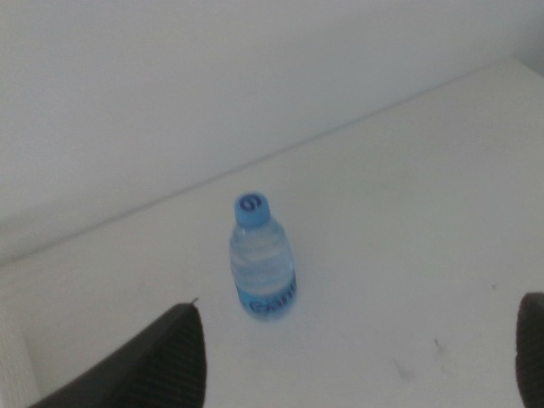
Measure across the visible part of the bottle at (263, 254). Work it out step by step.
Physical size: about 5.9 cm
Edge pixels: (231, 263), (290, 248)
Size in pixels = sqrt((290 - 231)^2 + (263 - 248)^2) = 61 px
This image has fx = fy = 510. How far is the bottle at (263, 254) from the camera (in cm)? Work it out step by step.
Depth = focal length * physical size / size in pixels = 510 * 5.9 / 61 = 49.3 cm
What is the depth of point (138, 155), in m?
0.618
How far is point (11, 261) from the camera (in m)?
0.619
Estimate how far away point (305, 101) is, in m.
0.705
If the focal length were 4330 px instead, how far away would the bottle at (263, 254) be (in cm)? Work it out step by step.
Depth = focal length * physical size / size in pixels = 4330 * 5.9 / 61 = 418.8 cm
